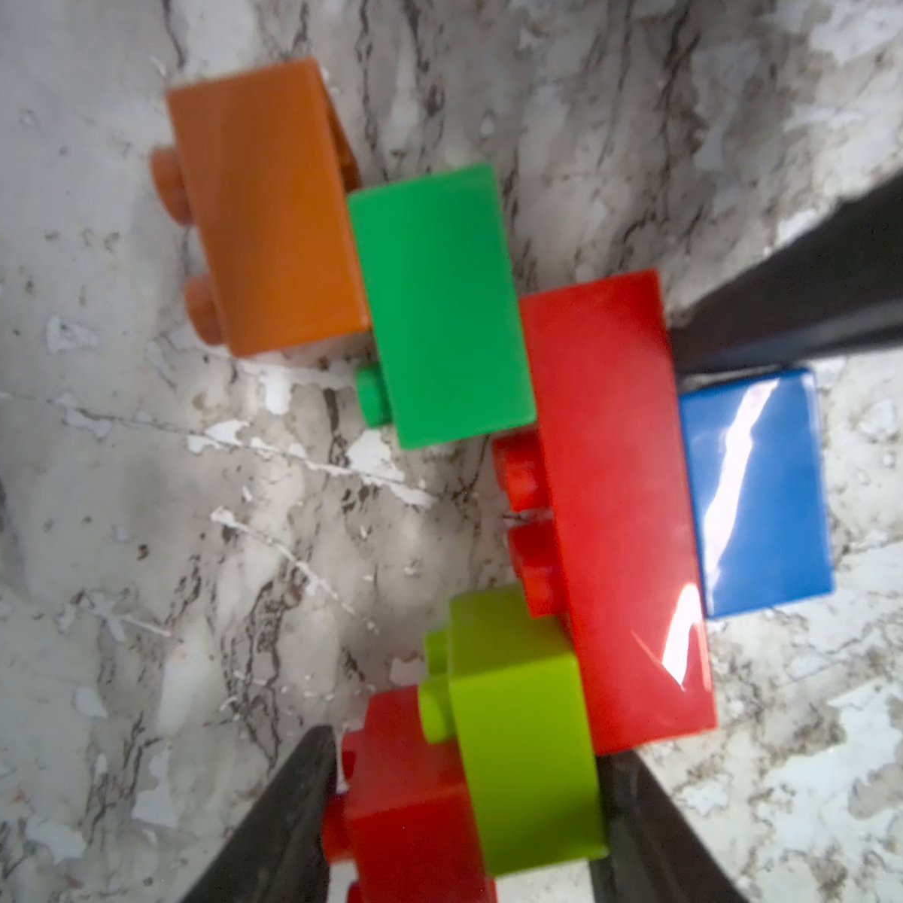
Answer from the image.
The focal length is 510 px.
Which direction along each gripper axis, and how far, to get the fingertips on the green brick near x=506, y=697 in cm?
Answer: right by 0.7 / up by 2.8 / back by 1.3
